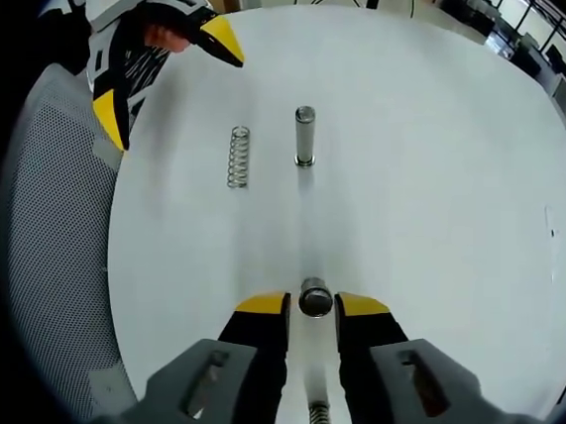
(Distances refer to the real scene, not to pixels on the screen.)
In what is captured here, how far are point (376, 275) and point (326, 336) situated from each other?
0.188 ft

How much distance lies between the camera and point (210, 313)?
0.138 m

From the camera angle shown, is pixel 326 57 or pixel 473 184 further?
pixel 326 57

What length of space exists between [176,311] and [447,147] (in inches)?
12.08

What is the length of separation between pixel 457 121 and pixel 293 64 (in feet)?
0.739

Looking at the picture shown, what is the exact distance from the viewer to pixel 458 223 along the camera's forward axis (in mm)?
145

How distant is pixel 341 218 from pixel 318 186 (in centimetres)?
3.1

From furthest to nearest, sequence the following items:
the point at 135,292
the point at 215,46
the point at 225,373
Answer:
1. the point at 135,292
2. the point at 215,46
3. the point at 225,373

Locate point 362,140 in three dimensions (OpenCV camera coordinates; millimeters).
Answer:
(72, -67, 176)

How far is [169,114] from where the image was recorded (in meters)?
0.207

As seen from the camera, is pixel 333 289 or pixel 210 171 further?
pixel 210 171

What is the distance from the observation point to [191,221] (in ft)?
0.534

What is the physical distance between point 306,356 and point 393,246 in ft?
0.346

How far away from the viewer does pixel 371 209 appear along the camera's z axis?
0.155 metres

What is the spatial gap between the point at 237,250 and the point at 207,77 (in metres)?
0.226

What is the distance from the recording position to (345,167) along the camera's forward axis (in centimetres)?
16.8

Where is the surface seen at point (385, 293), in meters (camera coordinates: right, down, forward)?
(0.074, 0.061, 0.134)

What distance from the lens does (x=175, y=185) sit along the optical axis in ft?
0.574

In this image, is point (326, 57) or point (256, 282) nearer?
point (256, 282)

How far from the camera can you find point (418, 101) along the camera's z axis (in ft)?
0.631

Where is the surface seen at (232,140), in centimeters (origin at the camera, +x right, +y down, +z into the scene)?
(-4.8, -6.7, 18.5)

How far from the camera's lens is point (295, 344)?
0.128 m

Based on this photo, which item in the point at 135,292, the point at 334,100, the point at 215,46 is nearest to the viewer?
the point at 215,46
